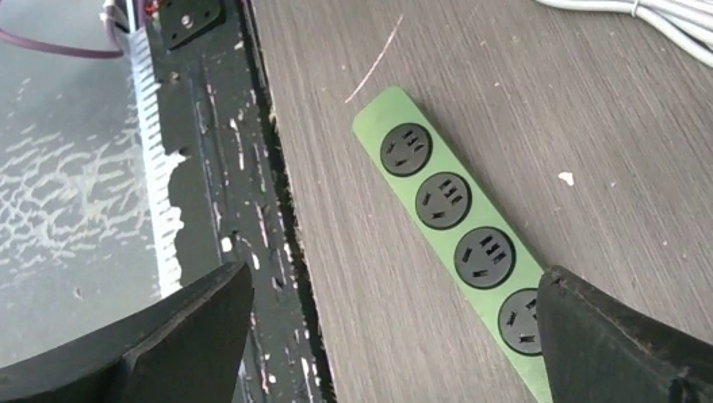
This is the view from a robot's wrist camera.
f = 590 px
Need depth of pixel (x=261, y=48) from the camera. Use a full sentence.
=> Relative to the camera, pixel (x=261, y=48) sits at a depth of 0.509 meters.
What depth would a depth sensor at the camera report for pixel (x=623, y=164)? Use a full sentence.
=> The camera sees pixel (x=623, y=164) at a depth of 0.333 meters.
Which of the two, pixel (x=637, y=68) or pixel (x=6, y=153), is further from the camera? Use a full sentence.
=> Given pixel (x=637, y=68) and pixel (x=6, y=153), the farther one from the lens is pixel (x=6, y=153).
